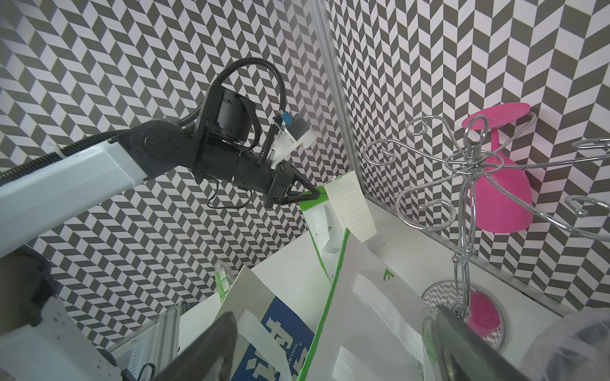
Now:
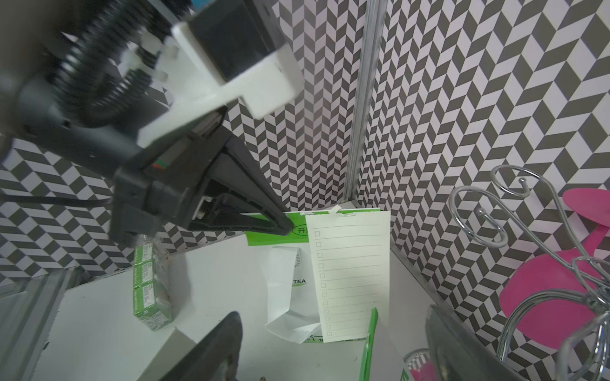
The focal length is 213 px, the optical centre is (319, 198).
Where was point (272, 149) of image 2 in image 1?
hidden
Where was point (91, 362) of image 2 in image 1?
hidden
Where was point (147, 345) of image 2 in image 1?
hidden
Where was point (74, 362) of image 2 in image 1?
hidden
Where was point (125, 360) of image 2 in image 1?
hidden
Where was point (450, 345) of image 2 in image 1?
on the gripper
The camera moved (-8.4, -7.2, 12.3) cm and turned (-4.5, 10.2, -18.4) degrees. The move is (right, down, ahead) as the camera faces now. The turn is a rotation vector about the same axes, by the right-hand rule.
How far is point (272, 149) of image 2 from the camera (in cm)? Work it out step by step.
Same point in image 1: hidden, so can't triangulate
Depth ≈ 55.0 cm
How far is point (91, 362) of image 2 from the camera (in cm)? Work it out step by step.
Same point in image 1: hidden, so can't triangulate
Depth ≈ 35.4 cm
